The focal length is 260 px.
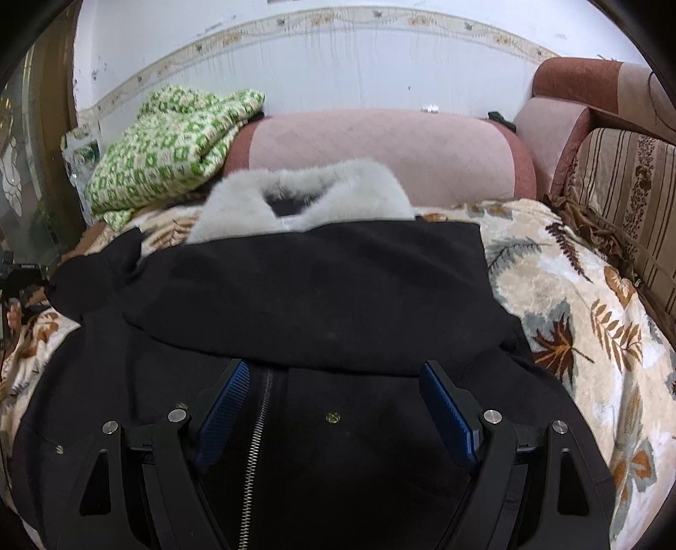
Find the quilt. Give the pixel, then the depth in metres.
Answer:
[169, 143], 0.405 metres

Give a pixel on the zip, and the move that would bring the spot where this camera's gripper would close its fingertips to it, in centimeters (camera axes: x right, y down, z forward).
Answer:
(258, 432), offset (-5.2, 5.8, 2.3)

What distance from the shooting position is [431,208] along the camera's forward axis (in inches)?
18.98

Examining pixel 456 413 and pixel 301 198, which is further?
pixel 301 198

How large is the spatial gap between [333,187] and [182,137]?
0.363 m

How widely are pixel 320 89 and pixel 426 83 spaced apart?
326 millimetres

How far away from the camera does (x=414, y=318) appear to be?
7.25 inches

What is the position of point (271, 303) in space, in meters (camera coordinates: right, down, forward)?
(-0.048, 0.009, 0.197)

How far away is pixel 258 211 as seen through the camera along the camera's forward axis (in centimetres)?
34.2

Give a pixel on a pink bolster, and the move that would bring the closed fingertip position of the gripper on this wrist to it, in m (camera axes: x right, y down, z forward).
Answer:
(380,143), offset (0.096, -0.343, 0.342)

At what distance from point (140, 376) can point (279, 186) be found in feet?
1.163

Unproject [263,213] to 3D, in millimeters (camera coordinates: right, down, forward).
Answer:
(-99, -109, 341)

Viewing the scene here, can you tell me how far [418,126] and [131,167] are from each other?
681 mm

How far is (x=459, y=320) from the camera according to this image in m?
0.179

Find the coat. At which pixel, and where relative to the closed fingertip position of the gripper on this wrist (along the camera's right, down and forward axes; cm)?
[321,295], offset (-1.1, -3.3, 7.1)

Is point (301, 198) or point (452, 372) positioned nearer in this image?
point (452, 372)

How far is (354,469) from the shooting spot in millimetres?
121

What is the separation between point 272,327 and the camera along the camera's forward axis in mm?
186

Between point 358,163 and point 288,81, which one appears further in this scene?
point 288,81

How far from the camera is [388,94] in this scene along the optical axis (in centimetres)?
60.2

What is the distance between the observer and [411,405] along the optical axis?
154 millimetres

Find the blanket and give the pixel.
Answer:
(571, 304)

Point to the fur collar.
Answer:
[304,198]
